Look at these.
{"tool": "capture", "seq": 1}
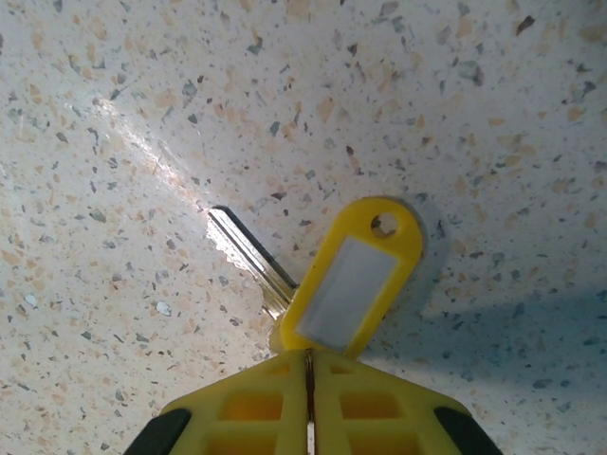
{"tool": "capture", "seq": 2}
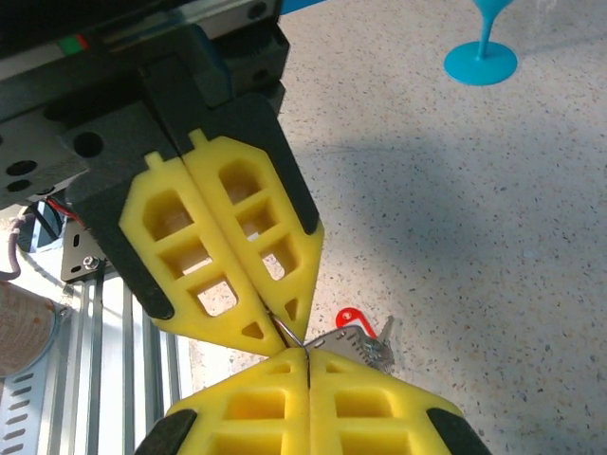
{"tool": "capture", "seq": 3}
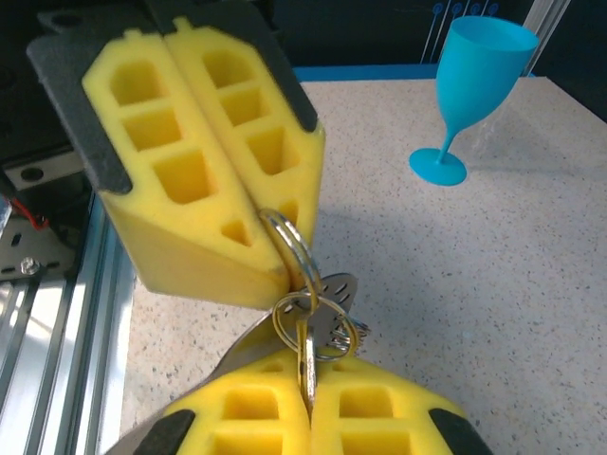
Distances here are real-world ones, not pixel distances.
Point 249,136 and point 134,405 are 25.8 cm apart.
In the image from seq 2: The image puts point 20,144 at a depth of 8.3 cm.
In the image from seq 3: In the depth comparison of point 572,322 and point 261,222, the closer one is point 261,222.
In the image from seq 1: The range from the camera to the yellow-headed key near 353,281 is 9.0 cm.
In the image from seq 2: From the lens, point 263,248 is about 9.7 cm away.
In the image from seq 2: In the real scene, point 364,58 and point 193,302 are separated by 43.8 cm, point to point.
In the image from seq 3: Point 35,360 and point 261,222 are 29.9 cm apart.
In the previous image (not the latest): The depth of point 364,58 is 45.1 cm.
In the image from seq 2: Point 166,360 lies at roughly 30.2 cm from the camera.
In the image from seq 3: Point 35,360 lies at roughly 27.8 cm from the camera.
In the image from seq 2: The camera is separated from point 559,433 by 22.7 cm.
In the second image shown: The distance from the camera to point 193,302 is 9.1 cm.
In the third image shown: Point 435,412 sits 6.2 cm from the camera.
